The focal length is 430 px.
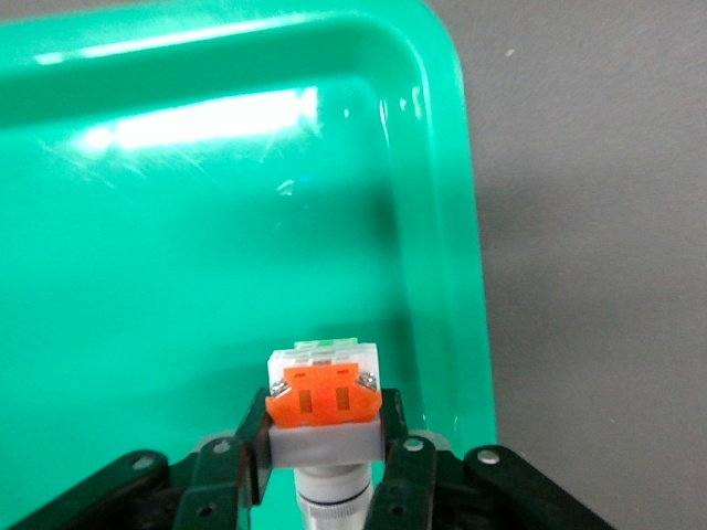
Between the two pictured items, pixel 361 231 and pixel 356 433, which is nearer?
pixel 356 433

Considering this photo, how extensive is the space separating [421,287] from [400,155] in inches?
2.07

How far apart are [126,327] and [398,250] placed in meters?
0.120

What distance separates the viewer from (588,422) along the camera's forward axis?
212mm

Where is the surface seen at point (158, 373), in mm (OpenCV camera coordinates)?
(-87, 46, 187)

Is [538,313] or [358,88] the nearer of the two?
[358,88]

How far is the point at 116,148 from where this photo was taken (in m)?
0.163

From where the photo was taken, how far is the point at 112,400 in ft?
0.617

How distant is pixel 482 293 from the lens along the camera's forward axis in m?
0.157

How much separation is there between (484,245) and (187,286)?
0.127 metres

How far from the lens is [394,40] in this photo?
0.447 feet

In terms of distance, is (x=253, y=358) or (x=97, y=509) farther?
(x=253, y=358)

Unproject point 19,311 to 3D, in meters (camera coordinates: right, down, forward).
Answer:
(-0.140, 0.017, 0.175)

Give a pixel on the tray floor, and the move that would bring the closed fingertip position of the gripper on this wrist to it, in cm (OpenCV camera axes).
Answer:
[199,242], offset (-5.4, -7.3, 1.0)

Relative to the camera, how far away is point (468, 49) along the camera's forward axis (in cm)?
16.4

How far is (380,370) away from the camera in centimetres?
19.4

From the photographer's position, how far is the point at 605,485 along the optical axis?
22.3 centimetres
